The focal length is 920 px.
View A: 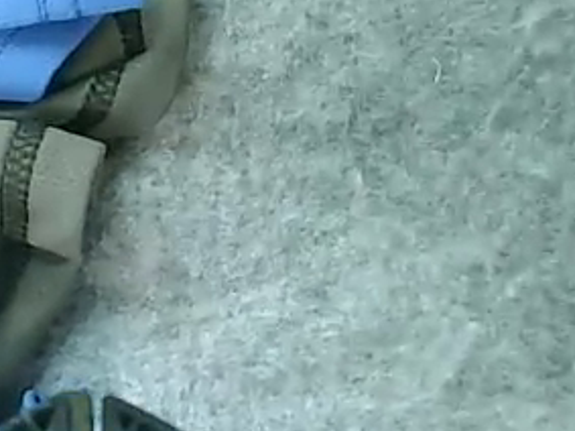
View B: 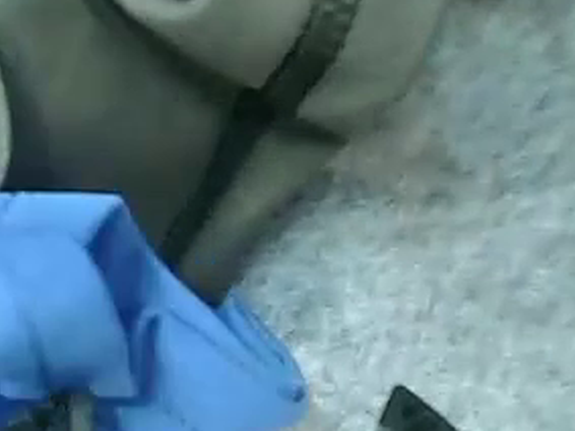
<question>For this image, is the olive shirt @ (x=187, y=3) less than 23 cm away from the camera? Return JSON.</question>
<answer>{"estimate": true}</answer>
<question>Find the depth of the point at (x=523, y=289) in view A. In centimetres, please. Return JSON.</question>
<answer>{"estimate_cm": 21.0}</answer>
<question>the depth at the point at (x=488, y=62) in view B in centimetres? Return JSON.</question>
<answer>{"estimate_cm": 16.3}</answer>
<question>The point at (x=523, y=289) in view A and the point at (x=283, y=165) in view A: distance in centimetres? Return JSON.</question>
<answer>{"estimate_cm": 5.9}</answer>
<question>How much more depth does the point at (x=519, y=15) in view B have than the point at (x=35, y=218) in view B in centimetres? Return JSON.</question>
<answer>{"estimate_cm": 5.8}</answer>
